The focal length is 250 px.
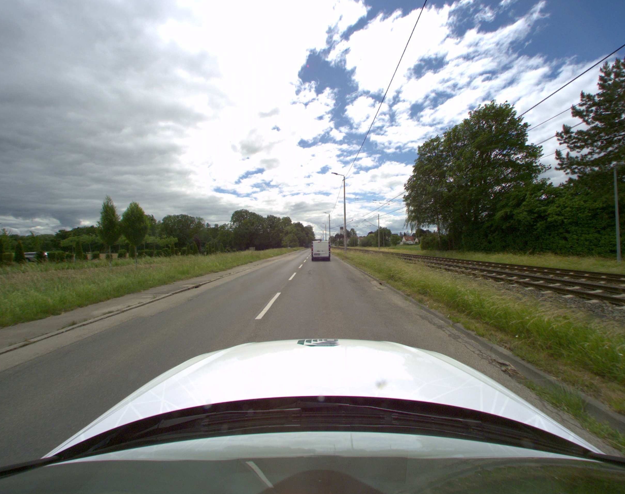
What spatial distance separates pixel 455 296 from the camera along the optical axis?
214 inches

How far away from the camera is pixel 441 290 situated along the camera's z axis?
5.78 meters

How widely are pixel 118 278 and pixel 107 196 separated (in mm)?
13481

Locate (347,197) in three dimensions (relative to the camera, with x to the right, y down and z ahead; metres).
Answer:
(3.76, -5.22, 26.83)

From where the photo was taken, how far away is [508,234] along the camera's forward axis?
26.4 metres

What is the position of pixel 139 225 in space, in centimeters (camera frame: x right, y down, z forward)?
(-1373, -170, 1983)

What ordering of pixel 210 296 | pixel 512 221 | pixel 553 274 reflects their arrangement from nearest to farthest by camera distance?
pixel 210 296 < pixel 553 274 < pixel 512 221

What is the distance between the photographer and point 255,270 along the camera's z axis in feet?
54.8

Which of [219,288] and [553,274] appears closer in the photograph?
[219,288]

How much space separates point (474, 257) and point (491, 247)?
354 inches

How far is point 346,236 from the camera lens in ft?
87.5

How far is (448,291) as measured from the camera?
5.73 meters

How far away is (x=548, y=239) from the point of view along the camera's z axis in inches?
857

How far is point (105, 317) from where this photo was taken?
5.82m

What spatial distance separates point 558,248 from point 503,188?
413 inches

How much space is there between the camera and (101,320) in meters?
5.66

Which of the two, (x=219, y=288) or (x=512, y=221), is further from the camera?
(x=512, y=221)

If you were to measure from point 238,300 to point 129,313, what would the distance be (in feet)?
8.70

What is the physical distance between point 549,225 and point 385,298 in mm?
23331

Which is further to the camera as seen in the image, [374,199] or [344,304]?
[374,199]

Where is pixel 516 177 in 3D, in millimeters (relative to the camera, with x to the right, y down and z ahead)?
(22821, -7682, 27743)

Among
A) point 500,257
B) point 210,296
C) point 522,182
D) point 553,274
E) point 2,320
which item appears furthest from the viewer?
point 522,182

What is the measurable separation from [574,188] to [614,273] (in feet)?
52.0
